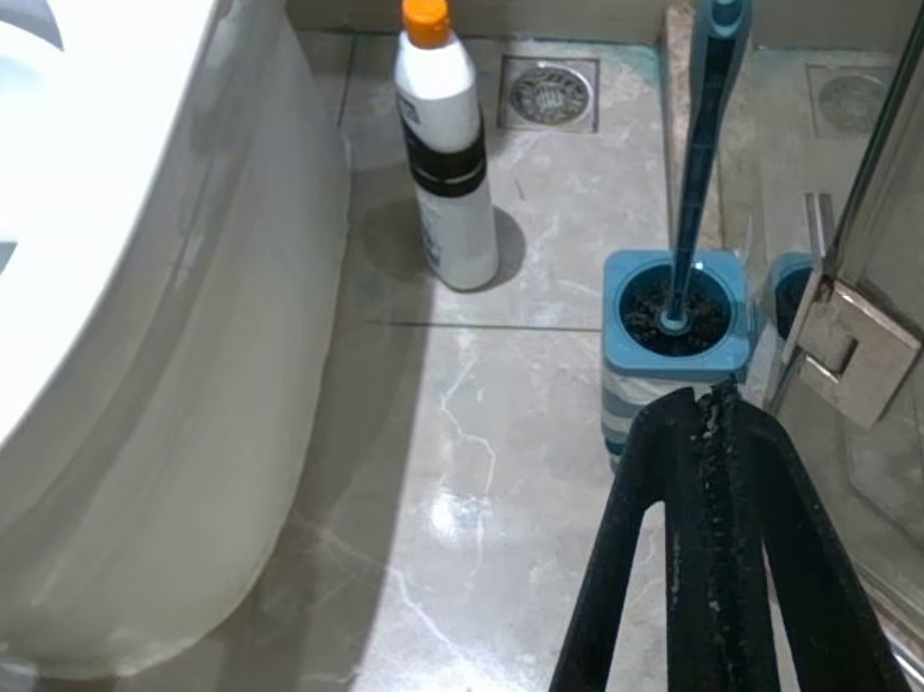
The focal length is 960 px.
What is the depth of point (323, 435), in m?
0.771
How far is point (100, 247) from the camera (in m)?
0.383
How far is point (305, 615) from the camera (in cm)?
71.1
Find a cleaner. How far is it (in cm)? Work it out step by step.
Pixel: (435, 78)
Edge pixels: (406, 143), (481, 133)
Apparent size = √((481 − 406)² + (143 − 133)²) = 76 px
Real size ≈ 5.5 cm
Depth = focal length × real size / apparent size = 960 × 5.5 / 76 = 69.5 cm
